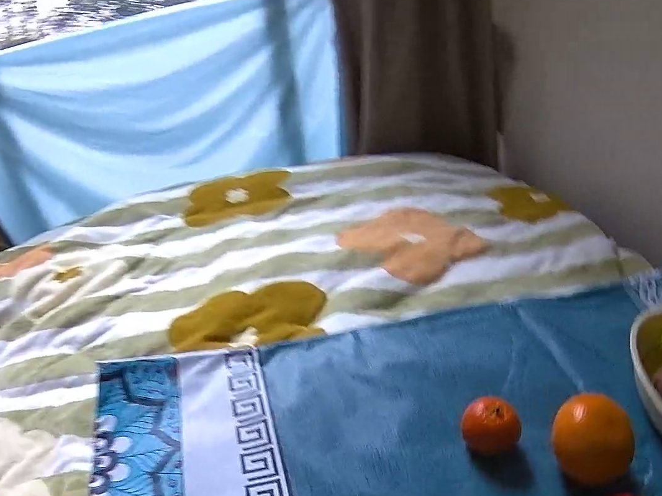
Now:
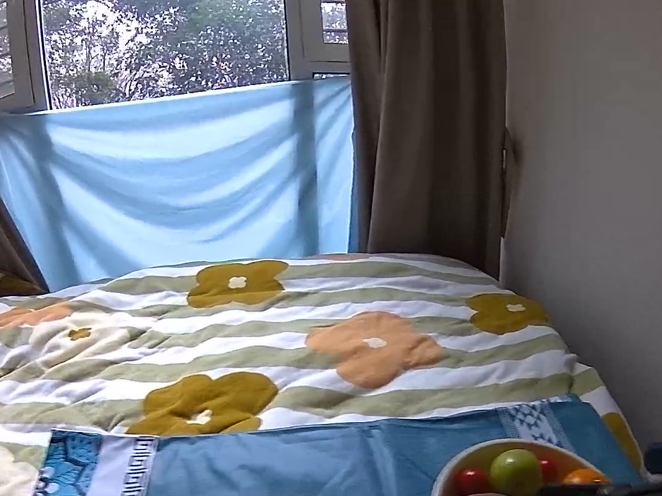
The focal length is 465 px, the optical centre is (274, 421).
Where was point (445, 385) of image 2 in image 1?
[502, 275]
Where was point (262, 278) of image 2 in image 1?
[265, 188]
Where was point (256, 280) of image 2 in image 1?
[258, 191]
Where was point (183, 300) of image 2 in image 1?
[179, 222]
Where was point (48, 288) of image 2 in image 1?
[15, 242]
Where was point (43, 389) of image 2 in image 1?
[39, 342]
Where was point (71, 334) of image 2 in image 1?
[59, 277]
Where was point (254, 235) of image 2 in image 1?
[237, 151]
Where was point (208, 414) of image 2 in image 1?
[253, 332]
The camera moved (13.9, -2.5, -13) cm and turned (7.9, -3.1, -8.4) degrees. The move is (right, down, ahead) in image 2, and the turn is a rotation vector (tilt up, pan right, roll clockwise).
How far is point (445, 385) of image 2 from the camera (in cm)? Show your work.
Match in image 1: (502, 275)
Lens distortion: too large to triangulate
Depth by eye ≈ 86.3 cm
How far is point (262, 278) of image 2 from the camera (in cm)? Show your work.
Match in image 1: (265, 188)
Lens distortion: too large to triangulate
Depth by eye ≈ 123.4 cm
